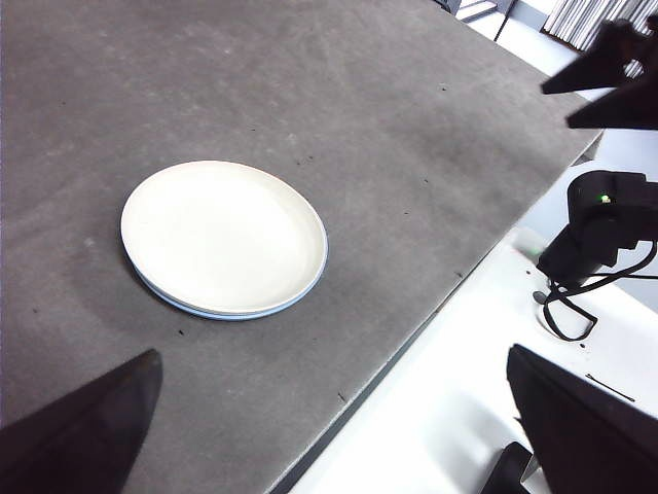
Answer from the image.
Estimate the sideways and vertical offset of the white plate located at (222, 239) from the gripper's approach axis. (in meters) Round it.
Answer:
Left by 0.12m, down by 0.10m
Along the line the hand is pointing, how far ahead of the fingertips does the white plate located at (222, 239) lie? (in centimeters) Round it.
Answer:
37cm
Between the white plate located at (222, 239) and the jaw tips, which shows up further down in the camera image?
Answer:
The jaw tips
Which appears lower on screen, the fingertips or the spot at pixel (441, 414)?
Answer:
The spot at pixel (441, 414)
